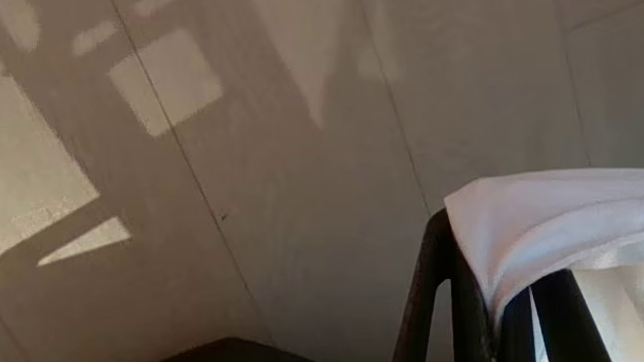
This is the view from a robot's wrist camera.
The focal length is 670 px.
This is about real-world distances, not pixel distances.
The estimated distance from pixel (356,137) to pixel (386,306) is 7.7 inches.
The segment joining pixel (380,79) and pixel (206,350) has a length of 12.9 inches.
In this image, the depth of pixel (190,162) is roughly 26.5 inches.
From the lens, pixel (418,159) is about 28.2 inches away.
